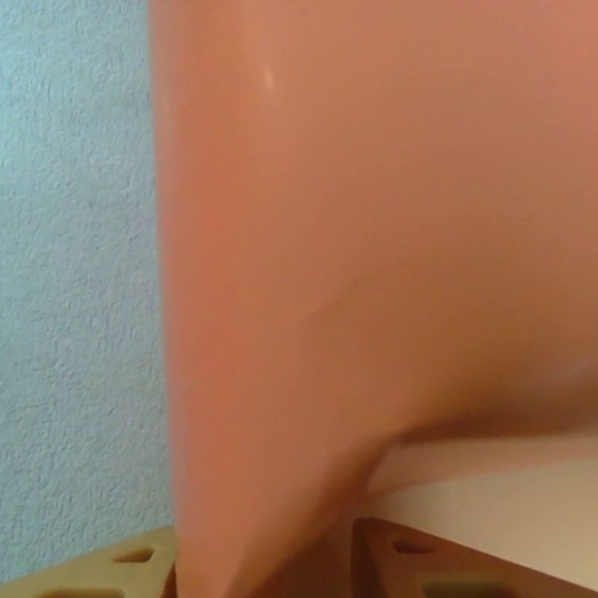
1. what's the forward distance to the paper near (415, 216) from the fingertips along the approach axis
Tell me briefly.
Still 3.7 cm.
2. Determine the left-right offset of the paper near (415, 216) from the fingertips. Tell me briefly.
2.7 cm to the right, roughly.
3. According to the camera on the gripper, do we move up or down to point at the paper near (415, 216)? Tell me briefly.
Go up.
